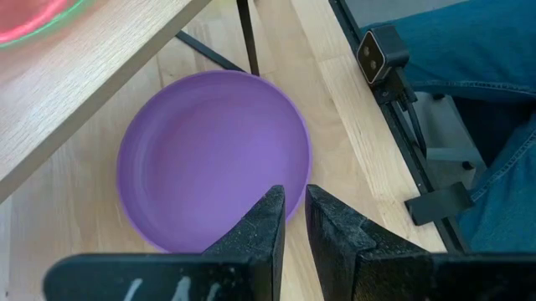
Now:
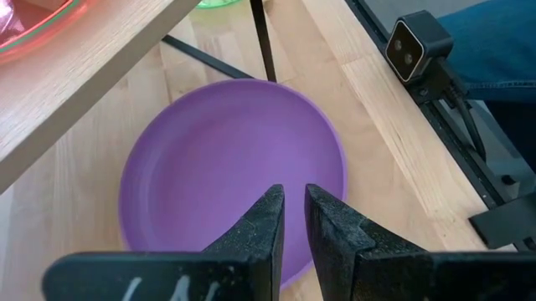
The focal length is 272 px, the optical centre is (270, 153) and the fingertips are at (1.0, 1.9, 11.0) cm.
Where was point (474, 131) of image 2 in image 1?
[418, 132]
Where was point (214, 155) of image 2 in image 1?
[202, 139]
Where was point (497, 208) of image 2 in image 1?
[427, 194]
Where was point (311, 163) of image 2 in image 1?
[284, 152]
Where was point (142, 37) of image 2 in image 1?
[149, 46]
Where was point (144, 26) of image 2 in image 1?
[150, 37]
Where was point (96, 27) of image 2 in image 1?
[108, 33]
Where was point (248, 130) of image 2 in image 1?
[232, 118]
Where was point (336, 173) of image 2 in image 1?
[303, 161]
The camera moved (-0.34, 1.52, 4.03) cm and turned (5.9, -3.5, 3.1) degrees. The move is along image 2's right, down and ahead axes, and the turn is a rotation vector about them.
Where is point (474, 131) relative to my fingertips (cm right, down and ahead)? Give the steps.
Match in image 1: (418, 132)
Lens distortion: small
With the camera's turn undone = (418, 132) rotated by (-5.9, 3.5, -3.1) degrees = (439, 151)
Disparity in x = 439 − 474 = -35 px
Pixels from centre = 439 − 270 = 169 px
Depth = (focal length × move right − pixels from centre × move ahead) / disparity = (272 × (-0.34) − 169 × 4.03) / (-35) = (-92.48 − 681.07) / (-35) = -773.55 / (-35) = 22.1 cm
Right of the camera ≈ 16.8 cm
Down from the camera ≈ -1.8 cm
From the fingertips = (right, down, depth) − fingertips = (16.8, -1.8, 22.1) − (1.0, 1.9, 11.0) = (15.8, -3.7, 11.1) cm
Between the fingers? no
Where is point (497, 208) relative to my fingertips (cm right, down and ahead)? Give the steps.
Match in image 1: (427, 194)
Lens distortion: small
With the camera's turn undone = (427, 194) rotated by (-5.9, 3.5, -3.1) degrees = (456, 216)
Disparity in x = 456 − 497 = -41 px
Pixels from centre = 456 − 270 = 186 px
Depth = (focal length × move right − pixels from centre × move ahead) / disparity = (272 × (-0.34) − 186 × 4.03) / (-41) = (-92.48 − 749.58) / (-41) = -842.06 / (-41) = 20.5 cm
Right of the camera ≈ 17.3 cm
Down from the camera ≈ 4.2 cm
From the fingertips = (right, down, depth) − fingertips = (17.3, 4.2, 20.5) − (1.0, 1.9, 11.0) = (16.3, 2.3, 9.5) cm
Between the fingers? no
